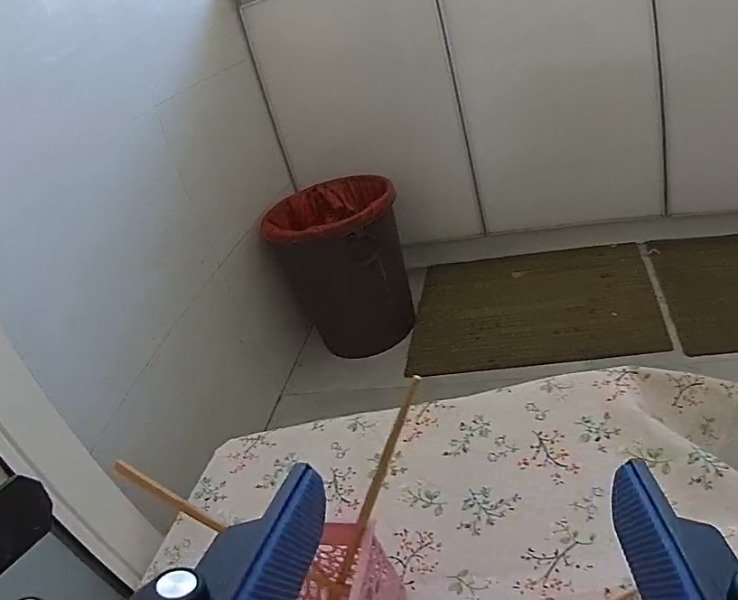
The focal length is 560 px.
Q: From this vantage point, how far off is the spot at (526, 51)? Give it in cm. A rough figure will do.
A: About 96 centimetres.
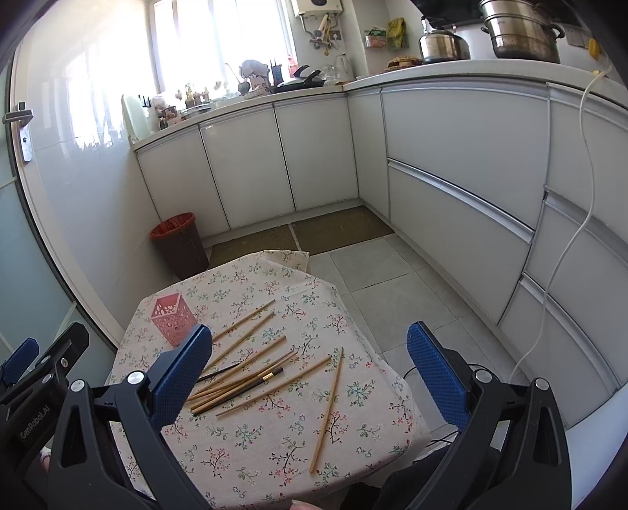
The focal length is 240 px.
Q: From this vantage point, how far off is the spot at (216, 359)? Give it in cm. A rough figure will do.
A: About 45 centimetres.
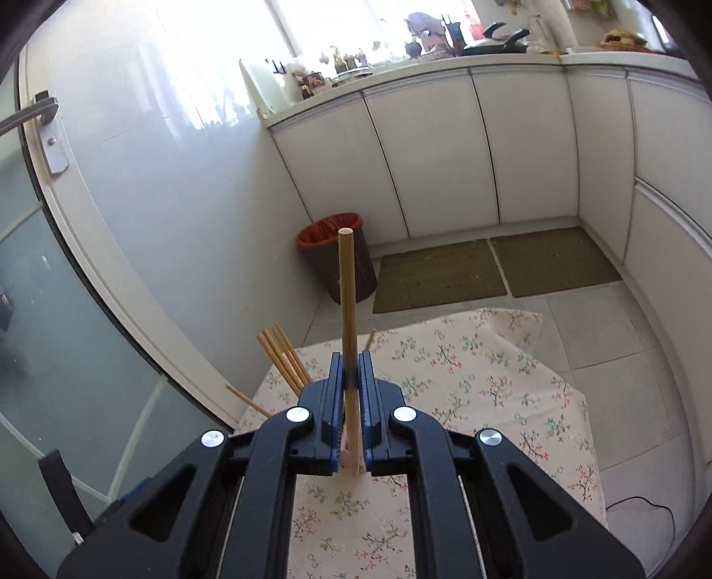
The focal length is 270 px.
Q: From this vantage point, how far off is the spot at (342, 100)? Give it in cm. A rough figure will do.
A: About 82 centimetres.
